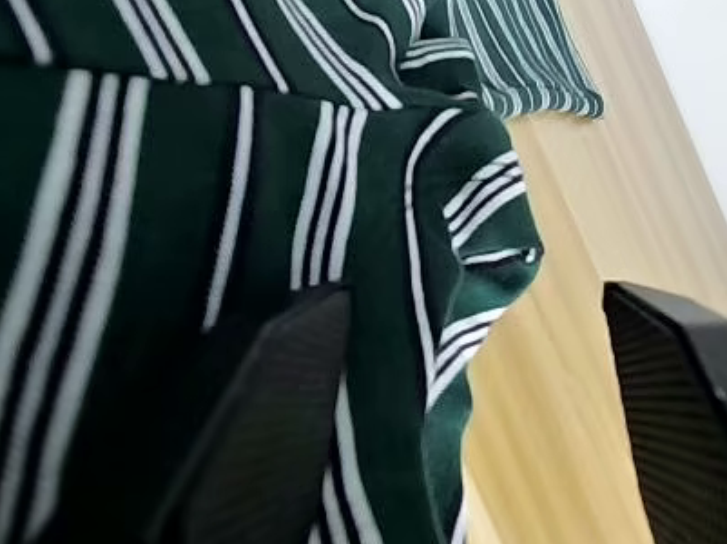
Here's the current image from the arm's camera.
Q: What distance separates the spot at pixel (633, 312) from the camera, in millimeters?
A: Its depth is about 80 mm.
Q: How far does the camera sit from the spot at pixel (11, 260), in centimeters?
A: Around 8.1 cm.
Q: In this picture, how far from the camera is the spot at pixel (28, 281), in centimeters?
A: The depth is 8.2 cm.
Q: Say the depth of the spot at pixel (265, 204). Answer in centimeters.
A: Somewhere near 10.8 cm.
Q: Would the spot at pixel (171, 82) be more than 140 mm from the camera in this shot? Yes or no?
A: no
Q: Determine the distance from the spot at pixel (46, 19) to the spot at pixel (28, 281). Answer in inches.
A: Straight line: 1.7 in.
